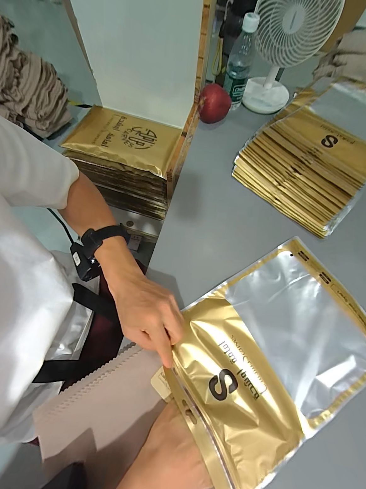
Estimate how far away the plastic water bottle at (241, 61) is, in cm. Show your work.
Opposite edges: (254, 12), (230, 108)
Real size ≈ 25.0 cm
Apparent size = sqrt((254 - 230)^2 + (108 - 12)^2) = 99 px
Focal length ≈ 190 px
Distance from the camera = focal length * real size / apparent size = 190 * 25.0 / 99 = 48.0 cm
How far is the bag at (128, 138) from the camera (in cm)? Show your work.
Opposite edges: (76, 125), (173, 154)
Real size ≈ 32.6 cm
Apparent size = sqrt((173 - 76)^2 + (154 - 125)^2) = 101 px
Distance from the camera = focal length * real size / apparent size = 190 * 32.6 / 101 = 61.3 cm
